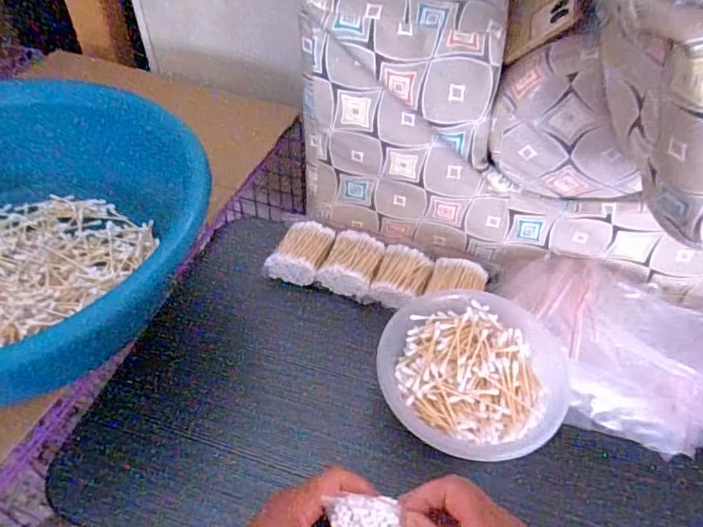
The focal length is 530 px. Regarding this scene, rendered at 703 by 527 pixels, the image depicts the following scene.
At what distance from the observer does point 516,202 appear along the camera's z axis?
1.836 ft

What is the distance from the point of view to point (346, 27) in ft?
1.50

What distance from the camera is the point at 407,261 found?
0.60 m

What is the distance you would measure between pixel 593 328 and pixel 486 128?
8.89 inches

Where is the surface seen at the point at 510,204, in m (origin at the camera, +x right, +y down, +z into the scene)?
(0.167, -0.062, 0.561)

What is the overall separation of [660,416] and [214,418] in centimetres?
43.7

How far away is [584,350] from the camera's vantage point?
0.52 metres

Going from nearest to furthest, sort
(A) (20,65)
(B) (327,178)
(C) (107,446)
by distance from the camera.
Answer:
1. (C) (107,446)
2. (B) (327,178)
3. (A) (20,65)

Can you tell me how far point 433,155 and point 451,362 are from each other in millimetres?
208

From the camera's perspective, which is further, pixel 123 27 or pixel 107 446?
pixel 123 27

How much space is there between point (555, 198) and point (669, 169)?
0.19 meters

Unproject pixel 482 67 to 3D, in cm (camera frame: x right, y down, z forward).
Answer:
(11.2, -16.9, 45.7)

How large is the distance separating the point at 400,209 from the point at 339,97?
0.15 metres

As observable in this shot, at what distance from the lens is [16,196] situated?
638 mm

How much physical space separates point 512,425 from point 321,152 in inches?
13.03

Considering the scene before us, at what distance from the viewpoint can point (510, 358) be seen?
493mm

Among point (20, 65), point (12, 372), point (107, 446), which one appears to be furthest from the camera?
point (20, 65)

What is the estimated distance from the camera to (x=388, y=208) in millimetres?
612

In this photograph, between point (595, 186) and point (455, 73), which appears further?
point (595, 186)

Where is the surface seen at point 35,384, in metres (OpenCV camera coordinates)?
(-0.270, 0.104, 0.456)

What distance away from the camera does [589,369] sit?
51.8cm

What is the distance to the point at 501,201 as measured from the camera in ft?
1.84

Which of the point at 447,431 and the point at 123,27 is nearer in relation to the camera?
the point at 447,431
